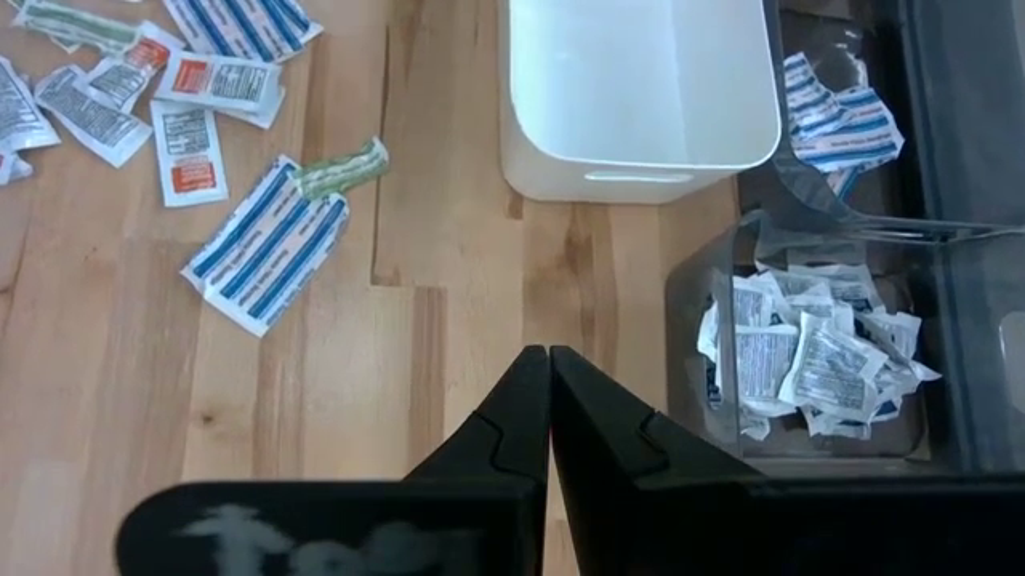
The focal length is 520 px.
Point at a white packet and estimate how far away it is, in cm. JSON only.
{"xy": [112, 133], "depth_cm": 28.1}
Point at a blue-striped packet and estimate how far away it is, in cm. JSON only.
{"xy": [250, 271], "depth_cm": 28.3}
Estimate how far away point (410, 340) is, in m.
0.293
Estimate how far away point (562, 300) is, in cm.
31.3
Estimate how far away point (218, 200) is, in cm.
28.7
